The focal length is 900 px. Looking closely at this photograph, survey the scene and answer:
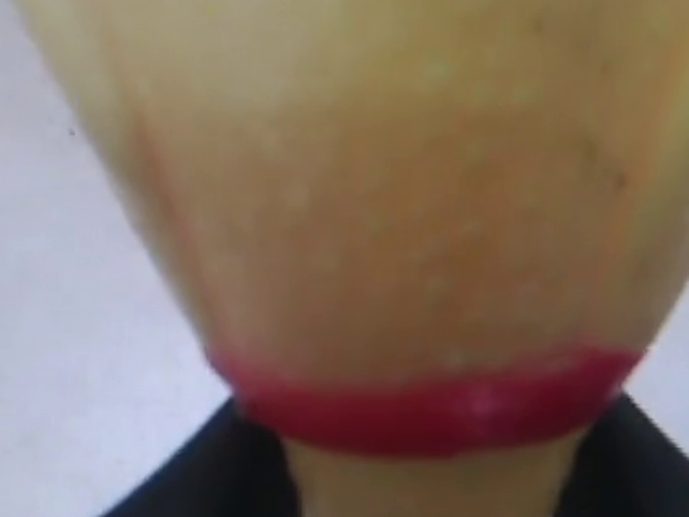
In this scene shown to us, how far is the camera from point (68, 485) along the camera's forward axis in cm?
17.2

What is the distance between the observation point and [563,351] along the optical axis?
8.0cm

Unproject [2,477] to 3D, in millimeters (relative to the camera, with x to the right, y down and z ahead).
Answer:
(-60, 39, 172)

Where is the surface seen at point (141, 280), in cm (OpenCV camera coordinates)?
(-3.5, 0.4, 16.0)

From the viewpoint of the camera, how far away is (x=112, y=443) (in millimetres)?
169

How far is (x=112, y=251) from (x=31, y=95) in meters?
0.029

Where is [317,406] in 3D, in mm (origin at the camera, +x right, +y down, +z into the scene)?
(-2, 13, 81)

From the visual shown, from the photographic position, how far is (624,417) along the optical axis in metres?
0.098

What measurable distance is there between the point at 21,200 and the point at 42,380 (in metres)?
0.033

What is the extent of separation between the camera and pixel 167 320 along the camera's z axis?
0.162 m

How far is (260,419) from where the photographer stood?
3.91 inches

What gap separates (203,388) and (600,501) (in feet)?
0.289

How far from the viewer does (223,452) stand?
0.094 m

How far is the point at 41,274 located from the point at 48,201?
0.043 feet

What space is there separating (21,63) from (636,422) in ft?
0.358

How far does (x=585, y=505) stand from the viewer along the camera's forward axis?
0.100 metres

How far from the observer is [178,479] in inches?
3.50
